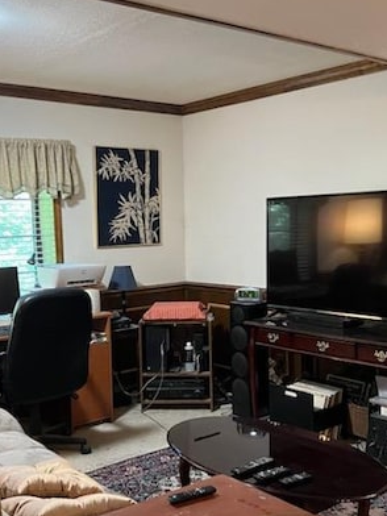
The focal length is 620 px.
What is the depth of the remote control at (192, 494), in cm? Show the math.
Edges: (168, 501), (216, 488)
Real size parallel to the image plane ≈ 15.4 cm
Size in the image = √((216 − 168)² + (501 − 488)²) = 50 px
Depth = focal length × real size ÷ size in the image = 620 × 15.4 ÷ 50 = 191.0 cm
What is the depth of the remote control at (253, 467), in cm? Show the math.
Edges: (233, 477), (274, 459)
Real size parallel to the image plane ≈ 18.7 cm
Size in the image = √((274 − 233)² + (477 − 459)²) = 45 px
Depth = focal length × real size ÷ size in the image = 620 × 18.7 ÷ 45 = 257.6 cm
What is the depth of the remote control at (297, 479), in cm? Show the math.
Edges: (278, 482), (312, 476)
Real size parallel to the image plane ≈ 13.7 cm
Size in the image = √((312 − 278)² + (482 − 476)²) = 35 px
Depth = focal length × real size ÷ size in the image = 620 × 13.7 ÷ 35 = 242.7 cm
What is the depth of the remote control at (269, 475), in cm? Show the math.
Edges: (253, 483), (292, 470)
Real size parallel to the image plane ≈ 16.8 cm
Size in the image = √((292 − 253)² + (483 − 470)²) = 41 px
Depth = focal length × real size ÷ size in the image = 620 × 16.8 ÷ 41 = 254.0 cm
